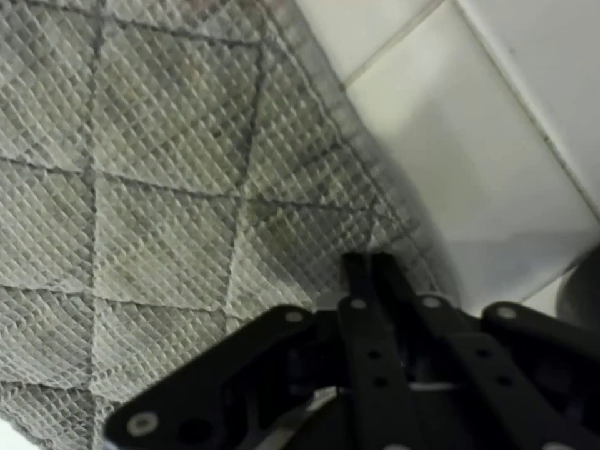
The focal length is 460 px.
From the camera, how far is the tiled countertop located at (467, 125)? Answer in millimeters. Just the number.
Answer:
156
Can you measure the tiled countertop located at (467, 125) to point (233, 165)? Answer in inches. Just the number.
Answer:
3.2
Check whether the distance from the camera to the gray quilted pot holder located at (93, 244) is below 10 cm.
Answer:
no
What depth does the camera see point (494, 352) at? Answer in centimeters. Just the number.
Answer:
9.9
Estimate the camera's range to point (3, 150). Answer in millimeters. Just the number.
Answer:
152
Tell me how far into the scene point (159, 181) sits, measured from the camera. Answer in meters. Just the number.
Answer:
0.159
